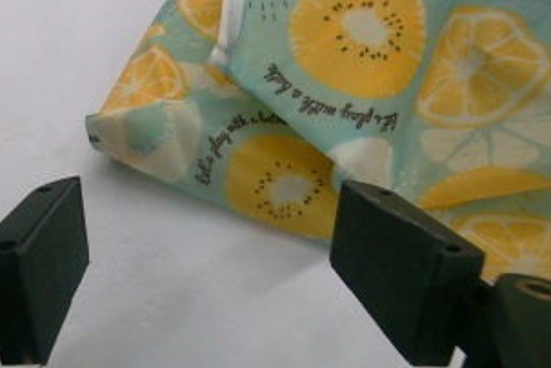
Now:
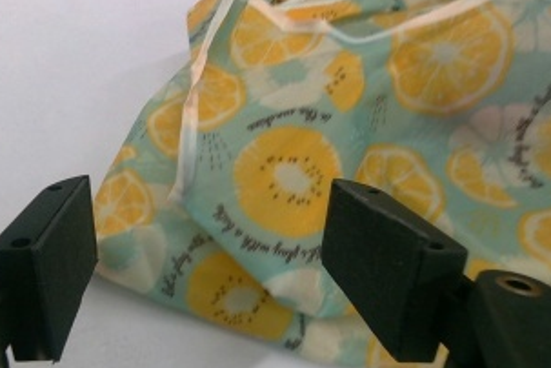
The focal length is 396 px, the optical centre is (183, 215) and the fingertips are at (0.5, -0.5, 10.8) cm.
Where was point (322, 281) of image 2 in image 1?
[396, 160]
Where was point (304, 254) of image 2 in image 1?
[378, 119]
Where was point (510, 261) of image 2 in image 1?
out of view
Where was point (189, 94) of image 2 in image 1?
out of view
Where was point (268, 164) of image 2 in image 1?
[334, 13]
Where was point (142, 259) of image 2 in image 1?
[173, 139]
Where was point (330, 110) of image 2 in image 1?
out of view
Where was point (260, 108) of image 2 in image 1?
out of view
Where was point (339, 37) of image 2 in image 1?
out of view
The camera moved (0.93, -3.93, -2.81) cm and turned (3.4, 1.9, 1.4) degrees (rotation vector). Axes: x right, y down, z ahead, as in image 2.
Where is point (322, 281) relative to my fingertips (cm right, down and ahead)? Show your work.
Match in image 1: (396, 160)
Lens distortion: small
Corrected for the turn = (396, 160) rotated by (-3.4, -1.9, -1.4) degrees = (377, 180)
Disparity in y = 180 - 281 = -101 px
Pixels from centre = 180 - 215 = -35 px
Depth = (focal length * move down - pixels from centre * move ahead) / disparity = (396 * (-3.93) - (-35) * (-2.81)) / (-101) = (-1556.28 - 98.35) / (-101) = -1654.63 / (-101) = 16.4 cm
Right of the camera = (x - centre x) * depth / focal length = (322 - 183) * 16.4 / 396 = 5.8 cm
Down from the camera = (y - centre y) * depth / focal length = (281 - 215) * 16.4 / 396 = 2.7 cm
From the fingertips = (right, down, depth) - fingertips = (5.8, 2.7, 16.4) - (0.5, -0.5, 10.8) = (5.3, 3.2, 5.6) cm
Between the fingers? no
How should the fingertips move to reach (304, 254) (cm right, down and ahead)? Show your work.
Match in image 1: (378, 119)
Lens distortion: small
Corrected for the turn = (378, 119) rotated by (-3.4, -1.9, -1.4) degrees = (358, 140)
Disparity in y = 140 - 254 = -114 px
Pixels from centre = 140 - 215 = -75 px
Depth = (focal length * move down - pixels from centre * move ahead) / disparity = (396 * (-3.93) - (-75) * (-2.81)) / (-114) = (-1556.28 - 210.75) / (-114) = -1767.03 / (-114) = 15.5 cm
Right of the camera = (x - centre x) * depth / focal length = (304 - 183) * 15.5 / 396 = 4.7 cm
Down from the camera = (y - centre y) * depth / focal length = (254 - 215) * 15.5 / 396 = 1.5 cm
From the fingertips = (right, down, depth) - fingertips = (4.7, 1.5, 15.5) - (0.5, -0.5, 10.8) = (4.2, 2.0, 4.7) cm
Between the fingers? no
